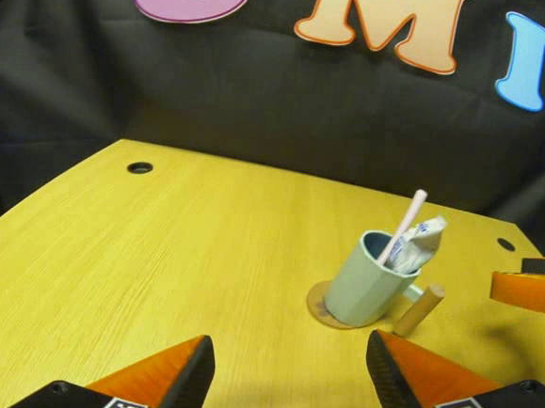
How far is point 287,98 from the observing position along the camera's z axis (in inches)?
21.37

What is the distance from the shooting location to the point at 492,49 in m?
0.43

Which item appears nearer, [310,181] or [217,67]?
[217,67]

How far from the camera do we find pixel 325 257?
0.41m

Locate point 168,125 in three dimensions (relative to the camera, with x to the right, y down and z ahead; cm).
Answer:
(-22.2, -18.8, 59.0)

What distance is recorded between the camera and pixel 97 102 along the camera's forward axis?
54.1 cm

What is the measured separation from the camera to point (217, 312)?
29.3 cm

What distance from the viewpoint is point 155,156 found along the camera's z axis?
581 mm

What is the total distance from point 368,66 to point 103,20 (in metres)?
0.55

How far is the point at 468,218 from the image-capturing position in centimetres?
62.6

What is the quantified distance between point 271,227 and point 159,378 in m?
0.36

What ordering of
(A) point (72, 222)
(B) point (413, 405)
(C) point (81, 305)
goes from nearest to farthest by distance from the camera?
1. (B) point (413, 405)
2. (C) point (81, 305)
3. (A) point (72, 222)

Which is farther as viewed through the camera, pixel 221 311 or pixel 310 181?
pixel 310 181

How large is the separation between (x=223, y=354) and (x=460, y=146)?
63.7 cm

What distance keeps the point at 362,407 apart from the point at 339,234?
30.5 cm

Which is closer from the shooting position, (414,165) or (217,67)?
(217,67)

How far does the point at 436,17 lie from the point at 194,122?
0.55 m

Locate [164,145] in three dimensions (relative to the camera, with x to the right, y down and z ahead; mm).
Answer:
(-240, -148, 625)

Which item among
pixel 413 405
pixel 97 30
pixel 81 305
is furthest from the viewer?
pixel 97 30

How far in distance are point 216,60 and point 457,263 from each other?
0.61 meters

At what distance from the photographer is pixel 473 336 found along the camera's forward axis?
0.30 meters

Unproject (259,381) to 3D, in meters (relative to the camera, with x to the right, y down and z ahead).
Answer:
(-0.015, 0.181, 0.229)

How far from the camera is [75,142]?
0.56m
